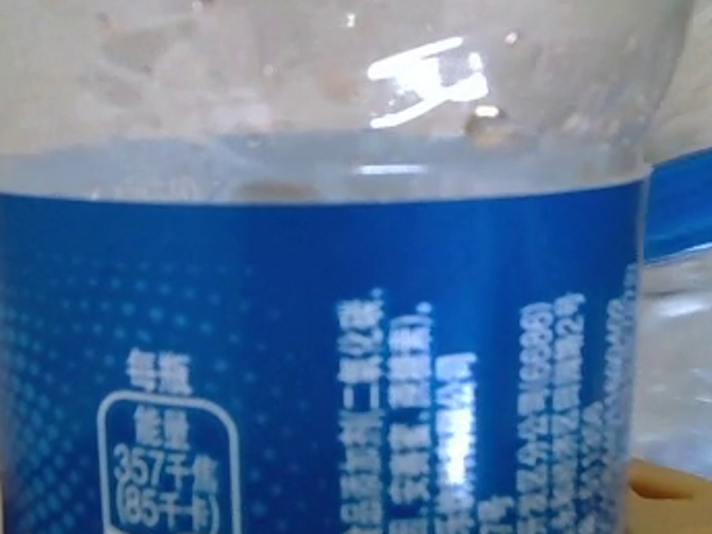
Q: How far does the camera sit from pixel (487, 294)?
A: 5.3 cm
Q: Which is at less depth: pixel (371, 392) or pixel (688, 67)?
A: Pixel (371, 392)
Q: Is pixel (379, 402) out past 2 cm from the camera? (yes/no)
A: Yes
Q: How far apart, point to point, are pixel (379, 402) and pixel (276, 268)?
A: 1.1 cm
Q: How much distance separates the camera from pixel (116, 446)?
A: 5.4 cm
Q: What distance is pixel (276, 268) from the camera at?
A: 5.1 cm
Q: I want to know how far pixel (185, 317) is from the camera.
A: 5.2 cm
